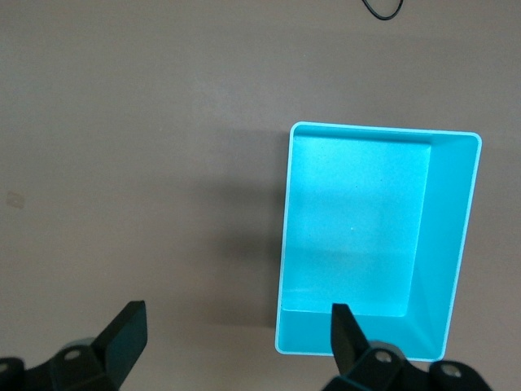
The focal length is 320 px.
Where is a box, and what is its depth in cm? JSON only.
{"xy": [452, 244], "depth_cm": 43.2}
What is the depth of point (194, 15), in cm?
45.9
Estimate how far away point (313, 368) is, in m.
0.560
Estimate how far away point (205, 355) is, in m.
0.556
